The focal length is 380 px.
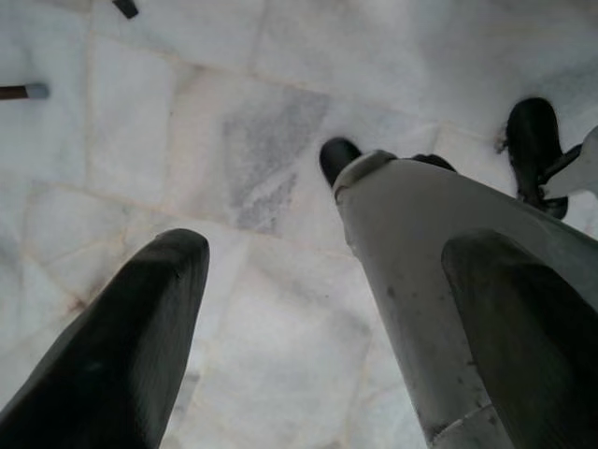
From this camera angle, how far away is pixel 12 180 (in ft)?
2.172

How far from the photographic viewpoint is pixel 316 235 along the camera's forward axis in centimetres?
64.1

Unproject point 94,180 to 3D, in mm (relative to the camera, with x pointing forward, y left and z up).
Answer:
(649, 363, 76)

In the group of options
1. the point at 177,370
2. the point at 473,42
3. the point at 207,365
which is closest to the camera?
the point at 177,370

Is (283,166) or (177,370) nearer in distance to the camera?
(177,370)

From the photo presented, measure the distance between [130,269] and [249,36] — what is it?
594 millimetres

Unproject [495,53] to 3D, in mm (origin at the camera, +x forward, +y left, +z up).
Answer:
(572, -290, 259)

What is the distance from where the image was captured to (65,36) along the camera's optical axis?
0.600m

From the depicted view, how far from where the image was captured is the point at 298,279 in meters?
0.659

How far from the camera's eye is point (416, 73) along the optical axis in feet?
1.913

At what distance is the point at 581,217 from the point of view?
24.07 inches

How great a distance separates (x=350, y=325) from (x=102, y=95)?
57.2 cm

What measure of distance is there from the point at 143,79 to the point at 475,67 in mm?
523

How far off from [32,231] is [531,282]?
815 mm

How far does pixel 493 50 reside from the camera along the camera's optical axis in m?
0.571

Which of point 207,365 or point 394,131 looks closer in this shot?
point 394,131

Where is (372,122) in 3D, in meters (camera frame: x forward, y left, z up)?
(0.599, -0.107, 0.161)

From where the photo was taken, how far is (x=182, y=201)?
2.110 feet

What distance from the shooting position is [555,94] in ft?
1.895

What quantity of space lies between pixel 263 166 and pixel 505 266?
22.22 inches

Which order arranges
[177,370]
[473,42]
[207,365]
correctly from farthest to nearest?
1. [207,365]
2. [473,42]
3. [177,370]

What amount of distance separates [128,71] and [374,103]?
1.307 ft
